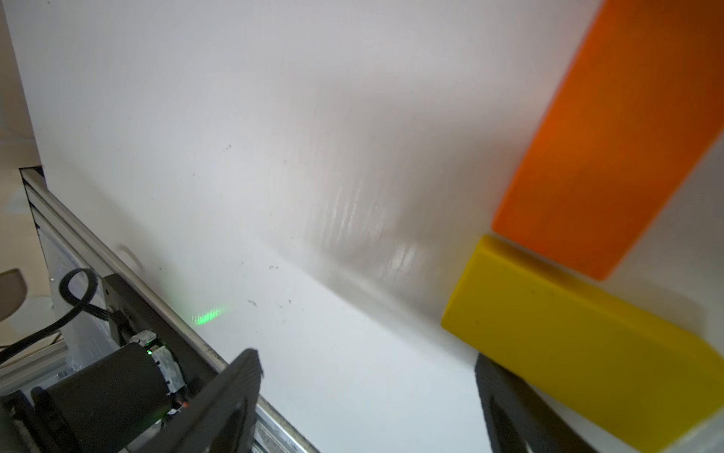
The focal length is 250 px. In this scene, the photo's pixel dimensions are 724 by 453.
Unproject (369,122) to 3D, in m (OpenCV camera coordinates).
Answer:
(0.003, -0.033, 0.088)

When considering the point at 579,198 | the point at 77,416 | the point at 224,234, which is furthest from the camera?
the point at 77,416

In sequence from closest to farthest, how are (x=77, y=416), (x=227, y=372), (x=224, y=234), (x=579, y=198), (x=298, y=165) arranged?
(x=579, y=198)
(x=227, y=372)
(x=298, y=165)
(x=224, y=234)
(x=77, y=416)

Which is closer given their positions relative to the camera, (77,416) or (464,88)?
(464,88)

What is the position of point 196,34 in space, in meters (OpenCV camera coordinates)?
(-0.074, -0.079, 0.114)

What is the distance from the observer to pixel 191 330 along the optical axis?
7.93 inches

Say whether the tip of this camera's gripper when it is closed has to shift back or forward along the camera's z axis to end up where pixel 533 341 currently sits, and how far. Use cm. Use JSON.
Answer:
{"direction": "back", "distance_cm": 2.4}

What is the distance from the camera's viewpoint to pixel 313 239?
0.11 meters

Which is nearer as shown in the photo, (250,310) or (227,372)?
(227,372)

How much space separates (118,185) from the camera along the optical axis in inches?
7.15

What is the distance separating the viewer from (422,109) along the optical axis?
0.257ft

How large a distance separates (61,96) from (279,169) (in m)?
0.21

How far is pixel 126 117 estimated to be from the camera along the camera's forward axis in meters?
0.16

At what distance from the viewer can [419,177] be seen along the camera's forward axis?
85mm

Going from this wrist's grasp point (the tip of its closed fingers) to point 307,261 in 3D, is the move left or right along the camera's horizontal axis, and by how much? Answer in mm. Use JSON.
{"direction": "left", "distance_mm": 26}

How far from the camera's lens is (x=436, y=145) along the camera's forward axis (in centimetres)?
7.9

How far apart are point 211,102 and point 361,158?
82mm

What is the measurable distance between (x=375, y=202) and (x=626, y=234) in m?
0.07

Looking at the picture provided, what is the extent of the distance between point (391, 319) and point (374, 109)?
76 millimetres

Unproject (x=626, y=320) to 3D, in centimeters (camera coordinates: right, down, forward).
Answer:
(6.6, 2.2, 6.3)

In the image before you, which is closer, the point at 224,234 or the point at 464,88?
the point at 464,88

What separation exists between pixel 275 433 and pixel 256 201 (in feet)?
0.50

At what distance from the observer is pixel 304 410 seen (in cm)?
14.9

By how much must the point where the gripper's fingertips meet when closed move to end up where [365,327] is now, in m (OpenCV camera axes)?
(0.001, -0.008, 0.018)

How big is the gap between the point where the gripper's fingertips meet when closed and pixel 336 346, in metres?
0.03

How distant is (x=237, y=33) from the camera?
0.10 metres

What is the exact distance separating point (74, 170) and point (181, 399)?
198mm
